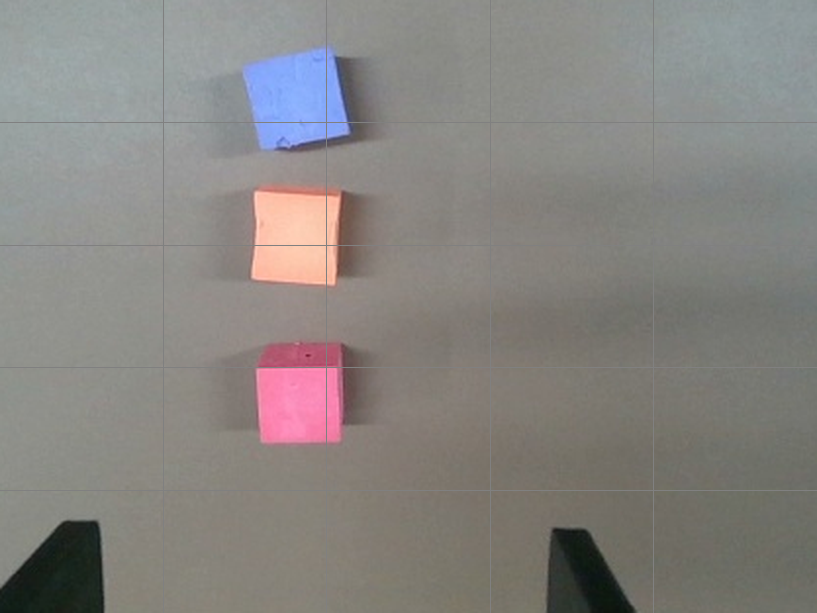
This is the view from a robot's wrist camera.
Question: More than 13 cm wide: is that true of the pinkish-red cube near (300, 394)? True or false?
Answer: False.

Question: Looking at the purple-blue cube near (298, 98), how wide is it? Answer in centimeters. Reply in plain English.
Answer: To fit around the purple-blue cube near (298, 98), the fingers should spread 6.3 cm.

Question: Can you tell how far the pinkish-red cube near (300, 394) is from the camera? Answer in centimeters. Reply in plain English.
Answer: Looking through the camera, the pinkish-red cube near (300, 394) is about 55.7 cm away.

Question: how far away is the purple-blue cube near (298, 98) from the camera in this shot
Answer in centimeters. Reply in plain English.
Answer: The z-distance from the camera to the purple-blue cube near (298, 98) is 51.6 cm.

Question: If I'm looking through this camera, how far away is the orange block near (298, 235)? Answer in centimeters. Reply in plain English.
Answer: Along the camera's viewing axis, the orange block near (298, 235) is 54.4 cm out.

